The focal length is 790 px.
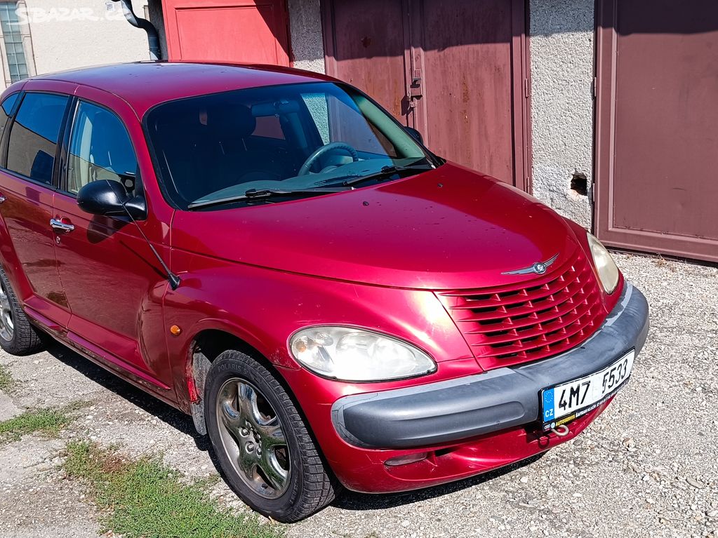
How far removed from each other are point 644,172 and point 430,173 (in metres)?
2.94

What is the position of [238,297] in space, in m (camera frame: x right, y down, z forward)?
(-0.47, 0.11, 3.05)

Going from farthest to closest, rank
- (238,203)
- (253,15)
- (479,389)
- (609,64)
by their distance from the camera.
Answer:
(253,15) > (609,64) > (238,203) > (479,389)

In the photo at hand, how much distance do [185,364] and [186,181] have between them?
0.84 m

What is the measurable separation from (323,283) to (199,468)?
135cm

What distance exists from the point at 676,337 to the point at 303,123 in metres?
2.61

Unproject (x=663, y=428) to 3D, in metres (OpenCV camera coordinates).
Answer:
(1.47, 0.77, 3.80)

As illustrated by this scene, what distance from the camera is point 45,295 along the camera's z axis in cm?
470

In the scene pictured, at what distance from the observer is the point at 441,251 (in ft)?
10.00

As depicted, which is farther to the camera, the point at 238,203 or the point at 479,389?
the point at 238,203

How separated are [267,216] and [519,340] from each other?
117 cm

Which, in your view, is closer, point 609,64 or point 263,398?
point 263,398

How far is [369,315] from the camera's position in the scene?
285cm

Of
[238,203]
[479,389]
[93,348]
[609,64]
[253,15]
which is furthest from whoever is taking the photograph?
[253,15]

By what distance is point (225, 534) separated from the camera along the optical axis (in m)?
3.16

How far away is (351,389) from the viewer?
278cm

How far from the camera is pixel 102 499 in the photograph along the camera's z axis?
3.50m

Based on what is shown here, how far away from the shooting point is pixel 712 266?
6001mm

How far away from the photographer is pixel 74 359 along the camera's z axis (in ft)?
17.5

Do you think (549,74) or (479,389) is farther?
(549,74)

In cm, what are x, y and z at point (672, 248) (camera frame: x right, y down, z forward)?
(245, -16, 617)

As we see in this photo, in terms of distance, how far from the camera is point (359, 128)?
4336 mm

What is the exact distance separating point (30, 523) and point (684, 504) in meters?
2.75
